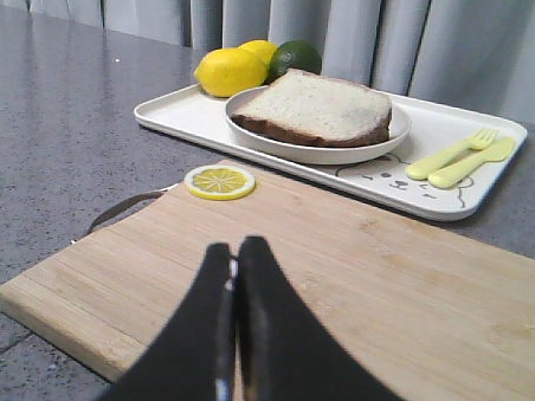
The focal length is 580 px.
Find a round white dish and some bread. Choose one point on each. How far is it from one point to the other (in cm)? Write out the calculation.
Round white dish: pixel (308, 155), depth ≈ 53.6 cm
Bread: pixel (308, 109), depth ≈ 57.9 cm
Offset across the image ≈ 4.4 cm
Depth offset = 57.9 − 53.6 = 4.3 cm
Straight-line distance = √(offset across the image² + depth offset²) = √(4.4² + 4.3²) = 6.2 cm
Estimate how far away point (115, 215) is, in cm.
45.9
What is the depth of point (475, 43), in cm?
76.0
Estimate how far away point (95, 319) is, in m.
0.327
